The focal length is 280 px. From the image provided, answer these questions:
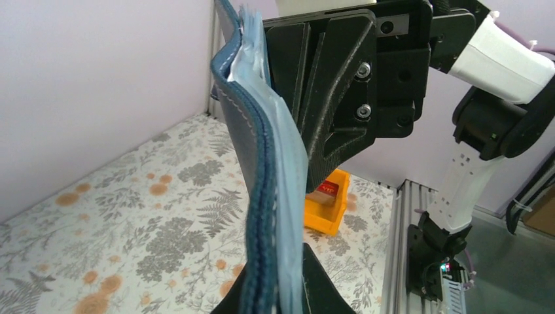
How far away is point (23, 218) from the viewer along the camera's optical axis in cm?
54.3

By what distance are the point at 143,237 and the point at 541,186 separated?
99.1 cm

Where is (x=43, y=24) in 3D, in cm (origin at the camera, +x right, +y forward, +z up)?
(-39.1, 46.7, 21.9)

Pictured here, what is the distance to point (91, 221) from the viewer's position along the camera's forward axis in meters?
0.567

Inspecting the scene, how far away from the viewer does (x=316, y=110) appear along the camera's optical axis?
0.336 ft

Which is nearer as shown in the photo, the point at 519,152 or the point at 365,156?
the point at 519,152

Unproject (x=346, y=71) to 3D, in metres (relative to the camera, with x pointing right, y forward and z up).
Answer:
(0.026, 0.110, 0.033)

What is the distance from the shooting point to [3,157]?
1.608 feet

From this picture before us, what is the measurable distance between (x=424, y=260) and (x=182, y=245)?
1.692ft

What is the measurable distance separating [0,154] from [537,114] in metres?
0.813

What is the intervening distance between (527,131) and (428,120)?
45.7 cm

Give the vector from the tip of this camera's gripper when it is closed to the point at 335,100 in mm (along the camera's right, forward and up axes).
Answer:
(20, 12, 55)

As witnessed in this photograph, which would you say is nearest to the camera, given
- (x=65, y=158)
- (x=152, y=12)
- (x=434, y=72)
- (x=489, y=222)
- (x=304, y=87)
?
(x=304, y=87)

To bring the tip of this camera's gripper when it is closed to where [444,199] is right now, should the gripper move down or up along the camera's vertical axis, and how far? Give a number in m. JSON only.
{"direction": "down", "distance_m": 0.048}

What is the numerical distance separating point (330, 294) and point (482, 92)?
45.5 cm

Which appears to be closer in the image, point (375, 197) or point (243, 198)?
point (243, 198)

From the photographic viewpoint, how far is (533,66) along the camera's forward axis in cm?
30.5

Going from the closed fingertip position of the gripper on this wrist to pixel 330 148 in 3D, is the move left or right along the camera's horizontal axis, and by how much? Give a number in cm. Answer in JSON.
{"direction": "right", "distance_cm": 2.1}

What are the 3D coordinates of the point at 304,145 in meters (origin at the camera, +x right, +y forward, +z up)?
(0.009, 0.097, 0.004)

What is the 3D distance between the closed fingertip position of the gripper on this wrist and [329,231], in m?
0.563

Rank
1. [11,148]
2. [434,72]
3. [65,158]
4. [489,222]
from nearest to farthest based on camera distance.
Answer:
[11,148] → [65,158] → [434,72] → [489,222]

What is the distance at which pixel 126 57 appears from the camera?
2.110ft

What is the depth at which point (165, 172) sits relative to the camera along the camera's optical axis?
0.724m

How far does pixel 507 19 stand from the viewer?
2.045 feet

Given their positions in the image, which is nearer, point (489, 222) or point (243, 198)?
point (243, 198)

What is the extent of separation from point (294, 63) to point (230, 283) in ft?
1.617

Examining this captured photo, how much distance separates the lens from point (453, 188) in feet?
1.645
